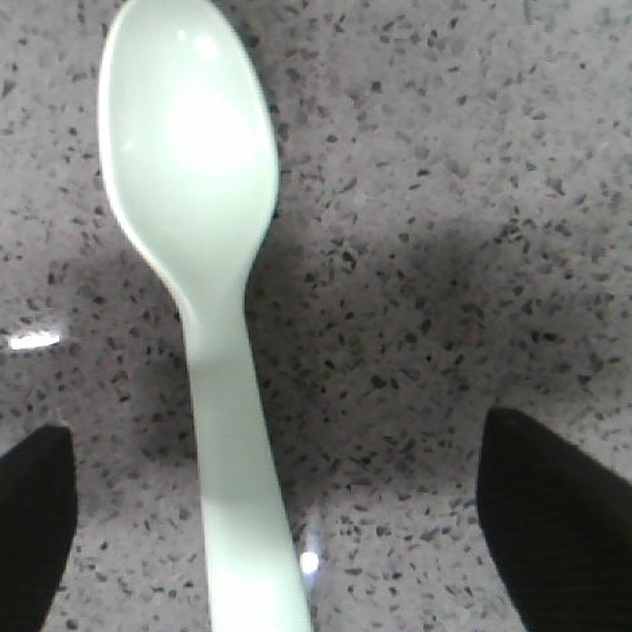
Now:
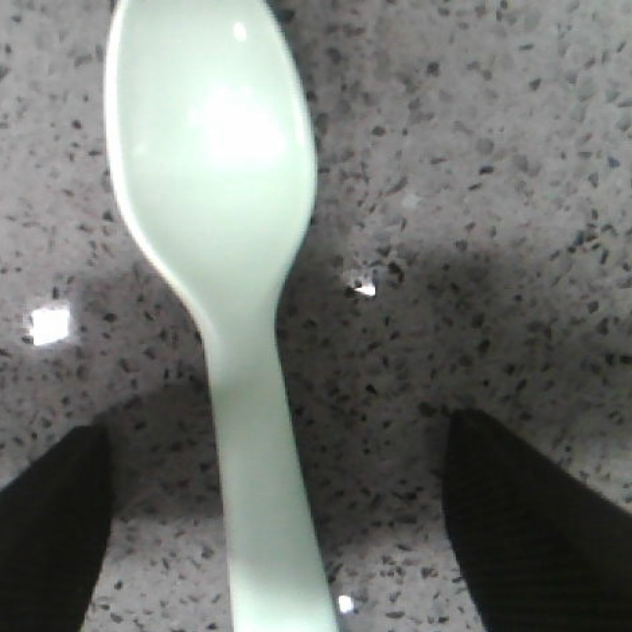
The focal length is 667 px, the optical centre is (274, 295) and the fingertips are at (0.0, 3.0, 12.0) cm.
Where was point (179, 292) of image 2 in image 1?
[161, 275]
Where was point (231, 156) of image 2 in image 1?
[206, 157]
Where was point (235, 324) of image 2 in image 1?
[210, 304]
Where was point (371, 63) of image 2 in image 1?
[324, 82]
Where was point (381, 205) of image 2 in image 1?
[335, 202]
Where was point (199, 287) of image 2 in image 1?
[178, 270]
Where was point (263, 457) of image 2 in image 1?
[234, 422]
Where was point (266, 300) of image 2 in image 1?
[236, 282]
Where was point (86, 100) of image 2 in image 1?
[82, 110]
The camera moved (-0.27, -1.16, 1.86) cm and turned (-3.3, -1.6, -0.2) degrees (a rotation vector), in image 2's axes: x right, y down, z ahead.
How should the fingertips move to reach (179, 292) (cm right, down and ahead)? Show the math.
Match in image 1: (161, 275)
Lens distortion: small
Corrected for the turn = (161, 275) rotated by (3.3, 1.6, 0.2) degrees = (180, 236)
Shift in y = 236 − 292 = -56 px
Pixels from centre = 236 − 295 = -59 px
Depth = (focal length × move down − pixels from centre × move ahead) / shift = (667 × (-1.16) − (-59) × 1.86) / (-56) = (-773.72 − (-109.74)) / (-56) = -663.98 / (-56) = 11.9 cm
Right of the camera = (x − centre x) × depth / focal length = (179 − 274) × 11.9 / 667 = -1.7 cm
Down from the camera = (y − centre y) × depth / focal length = (292 − 295) × 11.9 / 667 = -0.1 cm
From the fingertips = (right, down, depth) − fingertips = (-1.7, -0.1, 11.9) − (0.0, 3.0, 12.0) = (-1.7, -3.1, -0.1) cm
Would the fingertips close on that exact spot? no
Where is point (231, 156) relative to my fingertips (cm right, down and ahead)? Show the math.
Match in image 1: (206, 157)
Lens distortion: small
Corrected for the turn = (206, 157) rotated by (3.3, 1.6, 0.2) degrees = (225, 117)
Shift in y = 117 − 156 = -39 px
Pixels from centre = 117 − 295 = -178 px
Depth = (focal length × move down − pixels from centre × move ahead) / shift = (667 × (-1.16) − (-178) × 1.86) / (-39) = (-773.72 − (-331.08)) / (-39) = -442.64 / (-39) = 11.3 cm
Right of the camera = (x − centre x) × depth / focal length = (231 − 274) × 11.3 / 667 = -0.7 cm
Down from the camera = (y − centre y) × depth / focal length = (156 − 295) × 11.3 / 667 = -2.4 cm
From the fingertips = (right, down, depth) − fingertips = (-0.7, -2.4, 11.3) − (0.0, 3.0, 12.0) = (-0.7, -5.4, -0.7) cm
Would the fingertips close on that exact spot? no
